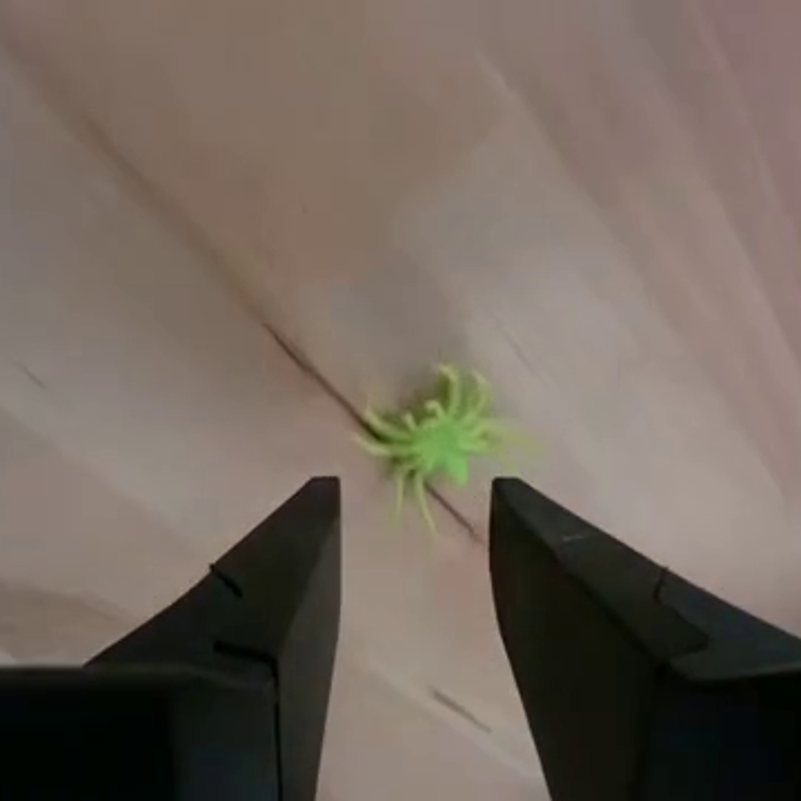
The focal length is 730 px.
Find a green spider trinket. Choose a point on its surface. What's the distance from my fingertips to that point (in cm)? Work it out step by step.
Where the fingertips would meet: pixel (432, 522), depth: about 10.9 cm
Green spider trinket: pixel (432, 437), depth: about 12.9 cm
Ahead = object depth - fingertip depth = 12.9 - 10.9 = 2.0 cm
Right of the fingertips: about 0.2 cm
Down from the fingertips: about -1.2 cm
Total distance = sqrt(ahead^2 + right^2 + down^2) = sqrt(2.0^2 + 0.2^2 + (-1.2)^2) = 2.3 cm
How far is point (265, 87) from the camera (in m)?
0.10
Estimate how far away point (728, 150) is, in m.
0.11
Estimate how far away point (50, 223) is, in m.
0.10
